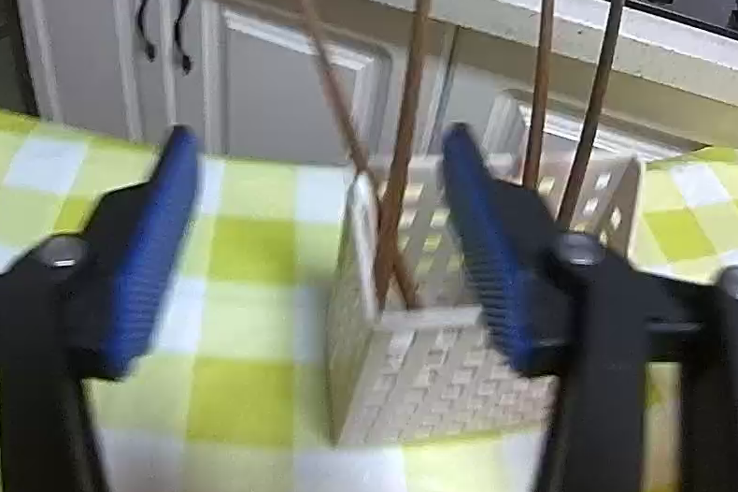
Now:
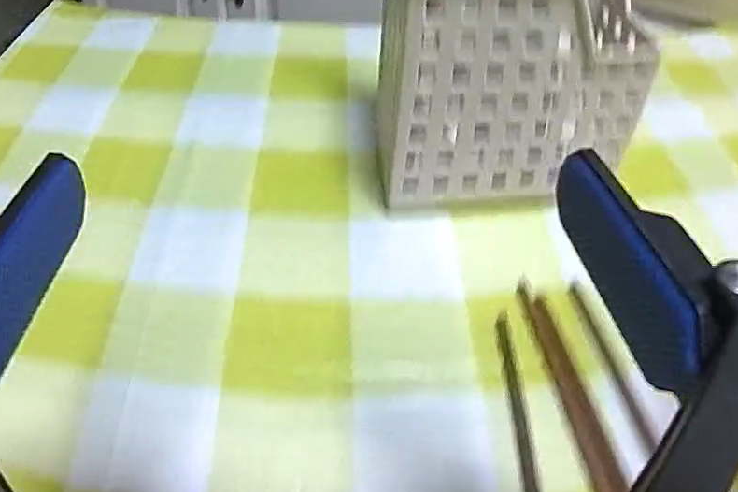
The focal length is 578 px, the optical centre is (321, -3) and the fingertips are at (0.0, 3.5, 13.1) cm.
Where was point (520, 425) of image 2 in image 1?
out of view
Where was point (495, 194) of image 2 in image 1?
[452, 432]
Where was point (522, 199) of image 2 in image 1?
[481, 430]
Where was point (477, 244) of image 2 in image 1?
[428, 481]
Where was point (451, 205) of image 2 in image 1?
[403, 442]
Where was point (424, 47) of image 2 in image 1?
[386, 365]
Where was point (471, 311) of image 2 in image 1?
out of view
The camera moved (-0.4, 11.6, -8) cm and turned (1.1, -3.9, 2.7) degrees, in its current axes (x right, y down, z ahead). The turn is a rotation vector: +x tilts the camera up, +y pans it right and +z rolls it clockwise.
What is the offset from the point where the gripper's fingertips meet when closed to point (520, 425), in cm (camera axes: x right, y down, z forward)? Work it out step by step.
In image 1: out of view, so can't triangulate
Depth by eye ≈ 18.4 cm
Right of the camera ≈ 8.4 cm
Down from the camera ≈ 18.1 cm
Offset = (right, down, depth) - fingertips = (8.4, 18.1, 18.4) - (0.0, 3.5, 13.1) = (8.4, 14.6, 5.3) cm
Between the fingers? no
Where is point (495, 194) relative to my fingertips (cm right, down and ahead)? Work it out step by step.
In image 1: (452, 432)
Lens distortion: too large to triangulate
Depth by eye ≈ 30.2 cm
Right of the camera ≈ 9.8 cm
Down from the camera ≈ 11.0 cm
Offset = (right, down, depth) - fingertips = (9.8, 11.0, 30.2) - (0.0, 3.5, 13.1) = (9.8, 7.5, 17.1) cm
Between the fingers? no
